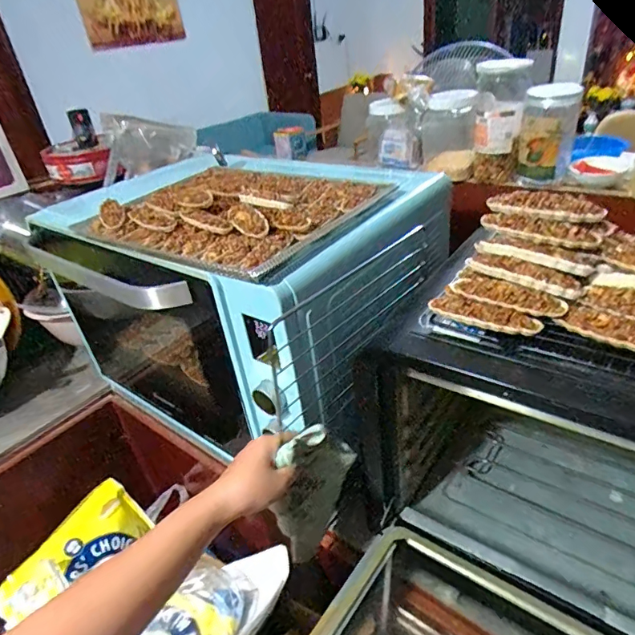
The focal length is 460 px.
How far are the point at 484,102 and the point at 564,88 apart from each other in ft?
0.425

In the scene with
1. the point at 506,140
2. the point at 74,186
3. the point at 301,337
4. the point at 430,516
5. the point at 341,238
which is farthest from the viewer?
the point at 74,186

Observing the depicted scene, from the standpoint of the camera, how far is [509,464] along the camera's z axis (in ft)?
2.380

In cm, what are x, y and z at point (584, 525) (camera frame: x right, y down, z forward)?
(37.0, 28.8, 63.9)

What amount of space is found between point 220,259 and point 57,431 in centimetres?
77.5

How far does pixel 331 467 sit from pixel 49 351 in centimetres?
95.4

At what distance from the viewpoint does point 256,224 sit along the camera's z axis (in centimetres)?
54.9

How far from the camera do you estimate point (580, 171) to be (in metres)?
0.766

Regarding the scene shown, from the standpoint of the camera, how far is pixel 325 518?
58.5 centimetres

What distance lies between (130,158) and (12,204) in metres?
0.351

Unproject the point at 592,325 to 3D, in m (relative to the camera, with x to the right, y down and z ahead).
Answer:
(0.243, 0.007, 0.408)

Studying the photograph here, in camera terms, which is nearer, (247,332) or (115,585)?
(115,585)

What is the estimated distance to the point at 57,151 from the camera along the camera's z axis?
4.480ft

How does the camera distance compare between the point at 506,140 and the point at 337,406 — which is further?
the point at 506,140

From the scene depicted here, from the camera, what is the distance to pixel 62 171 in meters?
1.368

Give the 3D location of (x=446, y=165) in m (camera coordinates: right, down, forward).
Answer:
(0.261, -0.306, 0.929)

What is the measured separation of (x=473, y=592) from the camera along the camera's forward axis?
22.91 inches

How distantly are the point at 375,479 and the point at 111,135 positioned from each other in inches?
45.01

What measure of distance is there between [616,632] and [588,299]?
1.234 ft

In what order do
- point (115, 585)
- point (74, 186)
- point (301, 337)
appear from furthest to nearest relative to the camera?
1. point (74, 186)
2. point (301, 337)
3. point (115, 585)

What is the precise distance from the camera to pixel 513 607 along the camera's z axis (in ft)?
1.831

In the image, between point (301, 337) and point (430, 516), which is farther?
point (430, 516)

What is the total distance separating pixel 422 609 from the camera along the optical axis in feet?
1.997
